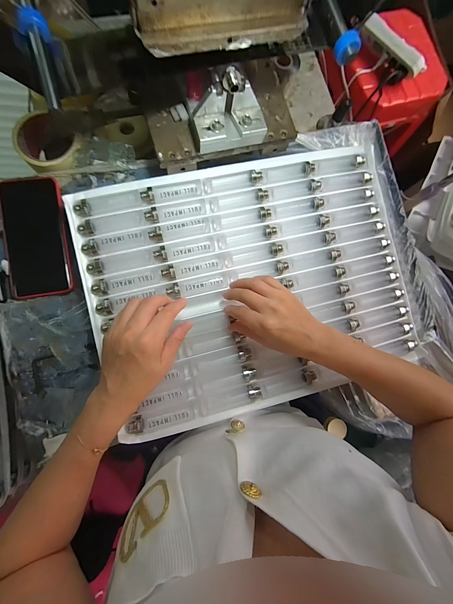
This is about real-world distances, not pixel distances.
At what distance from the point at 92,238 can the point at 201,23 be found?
0.834 feet

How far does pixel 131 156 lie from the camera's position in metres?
0.389

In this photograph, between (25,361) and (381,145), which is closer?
(25,361)

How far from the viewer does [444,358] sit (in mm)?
718

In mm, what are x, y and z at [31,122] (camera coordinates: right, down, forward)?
(-298, -274, 382)

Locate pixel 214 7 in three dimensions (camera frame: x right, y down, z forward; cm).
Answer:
(-1.1, -27.1, 23.0)

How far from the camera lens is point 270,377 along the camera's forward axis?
0.352m

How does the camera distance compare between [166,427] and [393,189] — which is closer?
[166,427]

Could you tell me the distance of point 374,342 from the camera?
0.371m

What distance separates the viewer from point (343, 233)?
376 mm

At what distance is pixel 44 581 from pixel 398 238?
23.46 inches

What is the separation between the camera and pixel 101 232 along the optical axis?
0.334 m

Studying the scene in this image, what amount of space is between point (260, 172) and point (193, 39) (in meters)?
0.162

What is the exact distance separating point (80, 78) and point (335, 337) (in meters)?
0.530

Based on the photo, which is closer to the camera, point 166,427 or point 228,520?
point 228,520

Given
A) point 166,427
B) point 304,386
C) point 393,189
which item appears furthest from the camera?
point 393,189

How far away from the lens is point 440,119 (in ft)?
2.832

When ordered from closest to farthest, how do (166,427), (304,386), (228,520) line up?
(228,520), (166,427), (304,386)

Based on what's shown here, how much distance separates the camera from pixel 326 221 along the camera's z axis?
1.215 ft

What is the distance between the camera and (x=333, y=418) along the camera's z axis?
845 millimetres

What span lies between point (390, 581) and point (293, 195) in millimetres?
398

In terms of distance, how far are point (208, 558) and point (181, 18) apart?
455 millimetres

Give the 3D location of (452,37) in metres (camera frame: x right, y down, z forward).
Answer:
(0.883, -1.032, 0.975)
